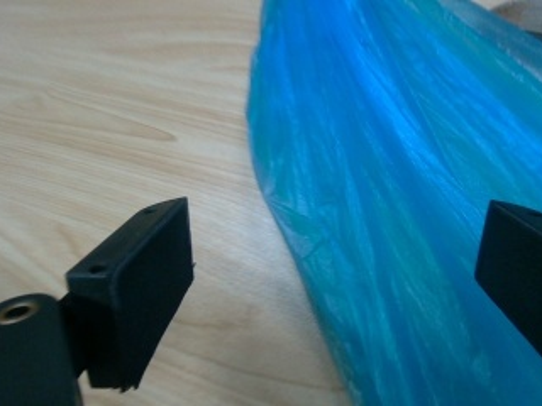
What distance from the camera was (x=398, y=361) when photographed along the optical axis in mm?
106

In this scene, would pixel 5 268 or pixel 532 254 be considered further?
pixel 5 268

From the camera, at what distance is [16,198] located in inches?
7.03

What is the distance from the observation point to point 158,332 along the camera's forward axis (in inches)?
3.14

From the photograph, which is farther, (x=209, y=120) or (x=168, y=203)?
(x=209, y=120)

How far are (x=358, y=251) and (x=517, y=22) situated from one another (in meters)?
0.142

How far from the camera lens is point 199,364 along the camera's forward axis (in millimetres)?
120

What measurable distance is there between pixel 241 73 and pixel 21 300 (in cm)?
15.1

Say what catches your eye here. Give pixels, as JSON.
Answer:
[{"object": "bag", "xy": [431, 170]}]

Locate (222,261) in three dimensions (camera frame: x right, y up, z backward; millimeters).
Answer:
(-18, -22, -137)

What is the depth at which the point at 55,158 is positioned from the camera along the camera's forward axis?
187 mm

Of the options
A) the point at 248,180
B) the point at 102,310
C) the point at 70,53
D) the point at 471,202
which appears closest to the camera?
the point at 102,310

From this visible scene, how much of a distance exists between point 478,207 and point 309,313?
6.8 centimetres

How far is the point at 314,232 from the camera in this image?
0.429ft

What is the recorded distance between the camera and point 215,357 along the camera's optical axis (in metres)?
0.120

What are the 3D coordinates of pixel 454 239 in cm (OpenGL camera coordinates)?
(6.1, -1.2, -11.8)

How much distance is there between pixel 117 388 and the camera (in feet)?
0.226

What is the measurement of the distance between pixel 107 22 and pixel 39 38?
0.048 m
